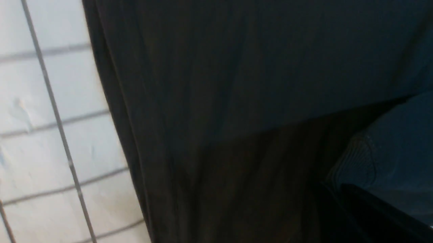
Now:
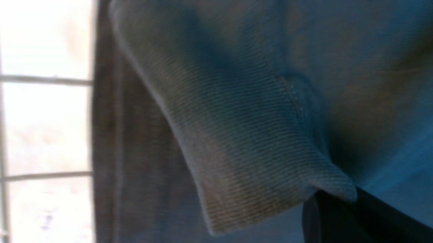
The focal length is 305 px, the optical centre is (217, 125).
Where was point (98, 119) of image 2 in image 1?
[102, 66]
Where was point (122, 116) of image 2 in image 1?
[115, 60]
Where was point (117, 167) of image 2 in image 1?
[122, 93]
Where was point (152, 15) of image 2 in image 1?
out of view
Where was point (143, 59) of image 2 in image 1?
[113, 18]
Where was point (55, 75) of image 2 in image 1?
[70, 45]
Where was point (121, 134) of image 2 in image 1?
[118, 71]
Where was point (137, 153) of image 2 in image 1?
[131, 79]
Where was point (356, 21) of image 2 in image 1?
out of view
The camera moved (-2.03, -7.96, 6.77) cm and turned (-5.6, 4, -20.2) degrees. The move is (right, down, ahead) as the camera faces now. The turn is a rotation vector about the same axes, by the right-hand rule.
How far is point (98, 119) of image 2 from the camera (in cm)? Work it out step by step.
In image 1: (102, 66)
Lens distortion: small
Without the rotation = (102, 66) rotated by (5.6, -4, 20.2) degrees = (108, -10)
Disparity in y = -10 - 119 = -129 px
Pixels from centre = -10 - 125 = -135 px
Depth = (focal length * move down - pixels from centre * move ahead) / disparity = (305 * (-7.96) - (-135) * 6.77) / (-129) = (-2427.8 - (-913.95)) / (-129) = -1513.85 / (-129) = 11.7 cm
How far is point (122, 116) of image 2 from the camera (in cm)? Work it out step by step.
In image 1: (115, 60)
Lens distortion: small
Without the rotation = (115, 60) rotated by (5.6, -4, 20.2) degrees = (124, -11)
Disparity in y = -11 - 116 = -127 px
Pixels from centre = -11 - 125 = -136 px
Depth = (focal length * move down - pixels from centre * move ahead) / disparity = (305 * (-7.96) - (-136) * 6.77) / (-127) = (-2427.8 - (-920.72)) / (-127) = -1507.08 / (-127) = 11.9 cm
